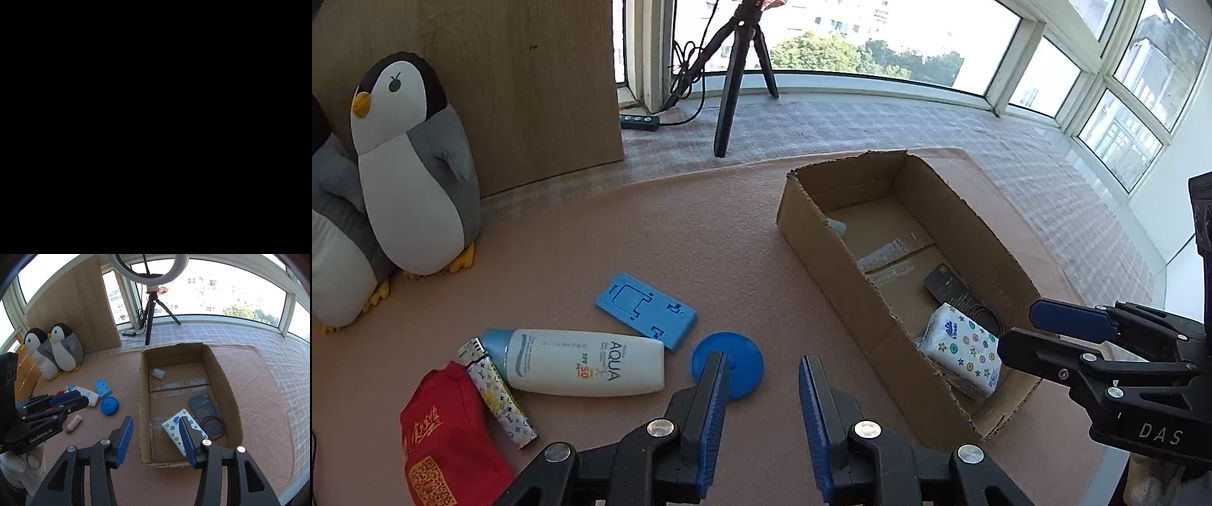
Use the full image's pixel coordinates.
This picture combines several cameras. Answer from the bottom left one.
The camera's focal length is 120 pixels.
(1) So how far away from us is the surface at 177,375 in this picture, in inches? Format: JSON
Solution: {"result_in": 11.9}
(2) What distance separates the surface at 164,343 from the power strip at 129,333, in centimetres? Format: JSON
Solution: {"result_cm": 17.8}
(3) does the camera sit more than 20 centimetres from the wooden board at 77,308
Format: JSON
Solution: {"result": true}
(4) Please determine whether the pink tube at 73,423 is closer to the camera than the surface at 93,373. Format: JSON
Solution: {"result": true}
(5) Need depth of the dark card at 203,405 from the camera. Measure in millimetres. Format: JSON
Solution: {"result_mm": 245}
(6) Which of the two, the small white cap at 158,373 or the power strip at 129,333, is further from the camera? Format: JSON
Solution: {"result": "power strip"}
